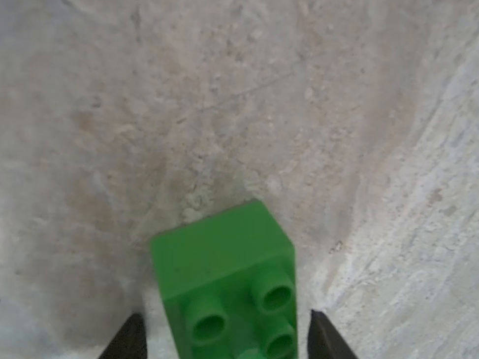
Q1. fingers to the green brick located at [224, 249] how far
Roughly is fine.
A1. 3 cm

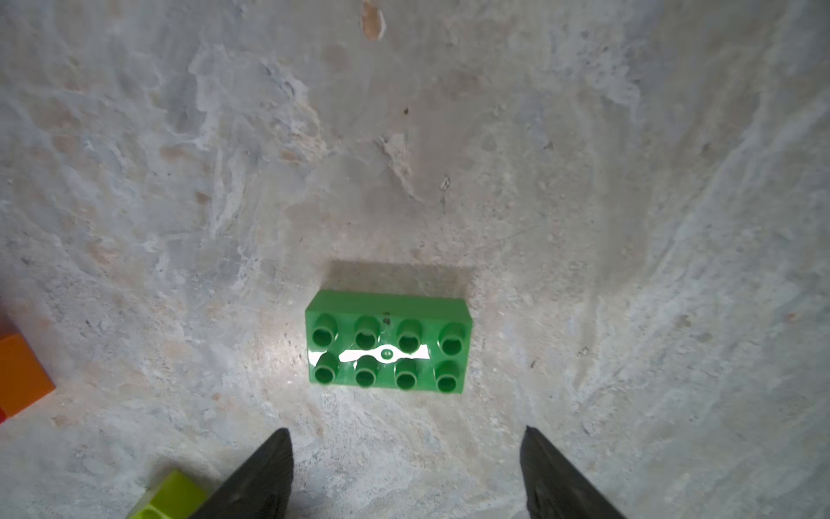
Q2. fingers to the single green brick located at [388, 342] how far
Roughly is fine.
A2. 3 cm

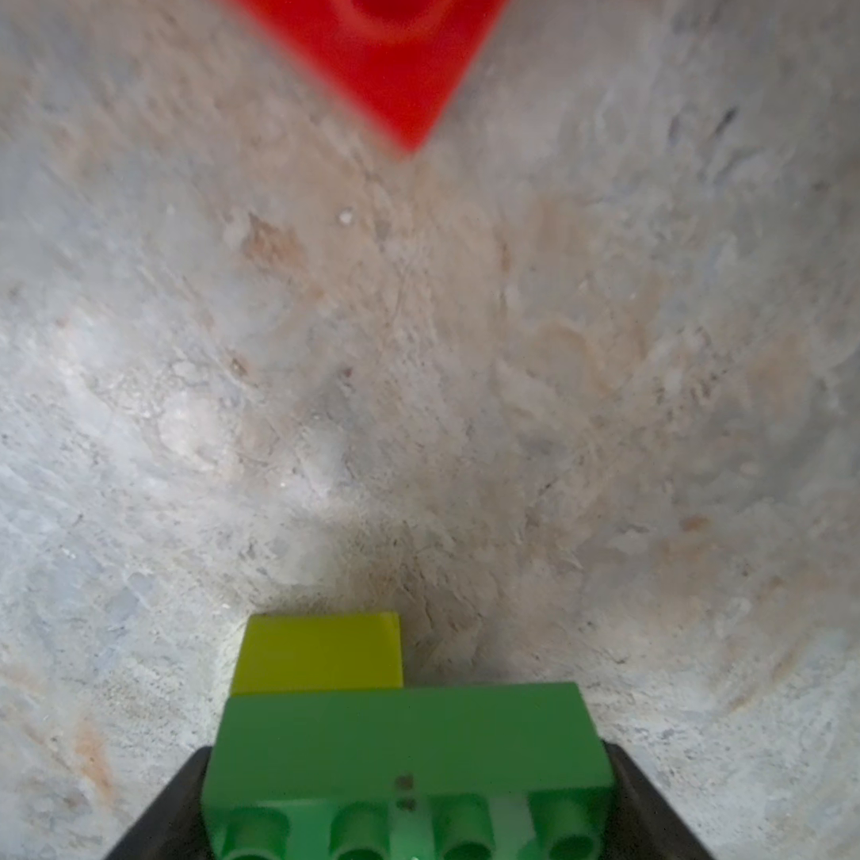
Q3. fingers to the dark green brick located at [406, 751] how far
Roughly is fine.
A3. 2 cm

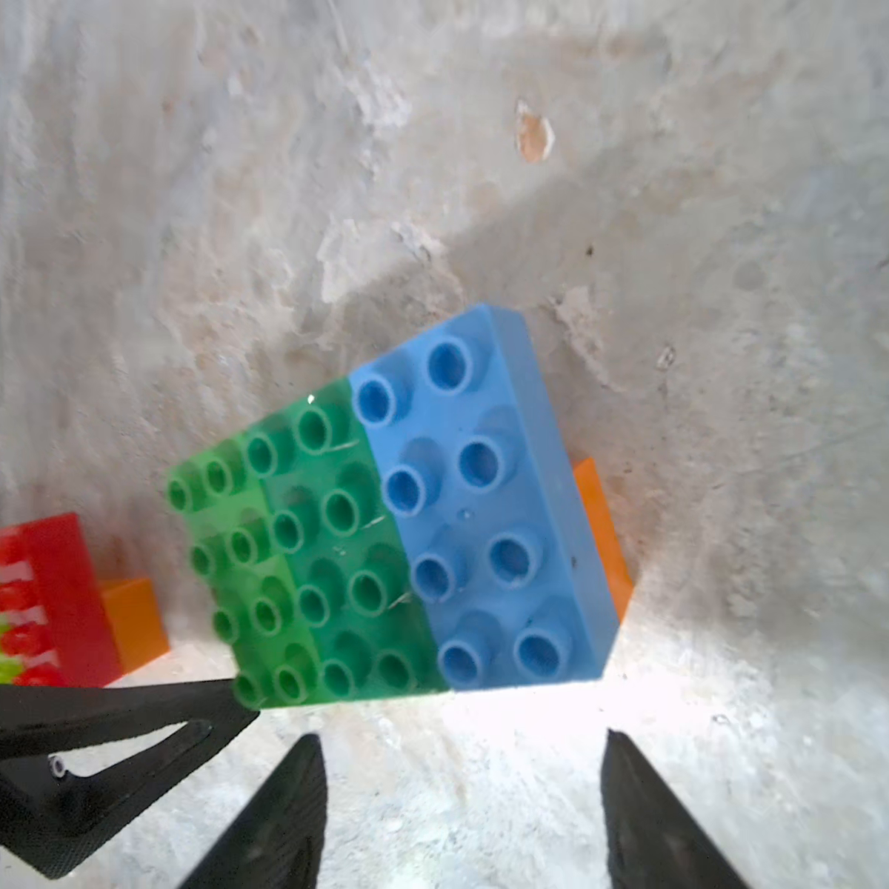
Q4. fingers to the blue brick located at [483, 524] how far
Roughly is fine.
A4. 4 cm

